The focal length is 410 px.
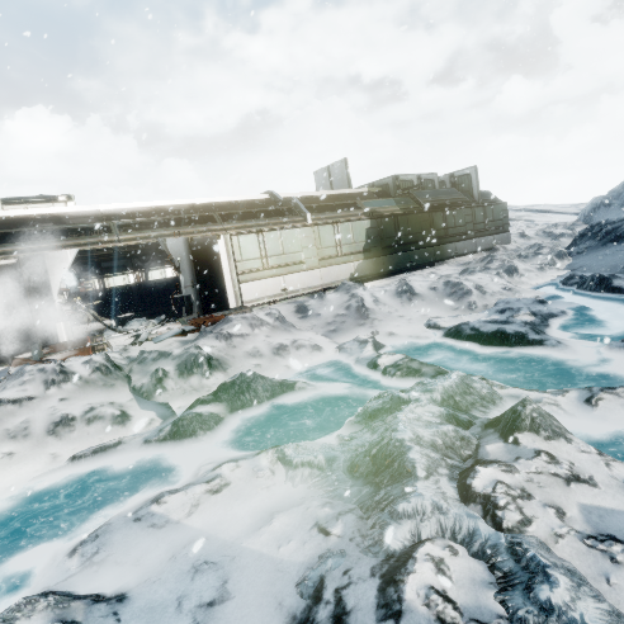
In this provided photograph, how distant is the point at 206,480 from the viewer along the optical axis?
17.3 feet

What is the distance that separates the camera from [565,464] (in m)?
4.08

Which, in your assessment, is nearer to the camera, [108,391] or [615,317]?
[108,391]

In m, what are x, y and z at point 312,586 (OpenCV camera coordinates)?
(0.01, 2.20, 3.36)

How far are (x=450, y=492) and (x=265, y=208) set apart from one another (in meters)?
14.4

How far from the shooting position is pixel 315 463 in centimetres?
526

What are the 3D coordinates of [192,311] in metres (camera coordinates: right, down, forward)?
(-4.07, -0.05, 13.86)

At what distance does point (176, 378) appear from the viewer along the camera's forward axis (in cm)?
901

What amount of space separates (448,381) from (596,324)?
636cm

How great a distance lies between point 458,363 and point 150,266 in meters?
17.0

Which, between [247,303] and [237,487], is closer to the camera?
[237,487]

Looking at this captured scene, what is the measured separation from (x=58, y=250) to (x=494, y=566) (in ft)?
42.9

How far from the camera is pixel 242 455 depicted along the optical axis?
5914 mm

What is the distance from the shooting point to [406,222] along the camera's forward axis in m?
19.5

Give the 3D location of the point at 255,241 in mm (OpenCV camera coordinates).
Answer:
(-2108, -2663, 15108)

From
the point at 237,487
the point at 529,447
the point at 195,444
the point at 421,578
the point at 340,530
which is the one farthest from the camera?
the point at 195,444

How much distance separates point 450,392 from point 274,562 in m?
3.47

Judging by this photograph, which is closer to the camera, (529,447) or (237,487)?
(529,447)

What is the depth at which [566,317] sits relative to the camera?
10525mm

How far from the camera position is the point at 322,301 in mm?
14054

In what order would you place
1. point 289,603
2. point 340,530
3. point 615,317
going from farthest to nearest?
point 615,317
point 340,530
point 289,603

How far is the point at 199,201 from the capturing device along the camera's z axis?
55.9 ft

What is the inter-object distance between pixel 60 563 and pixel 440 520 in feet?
12.7
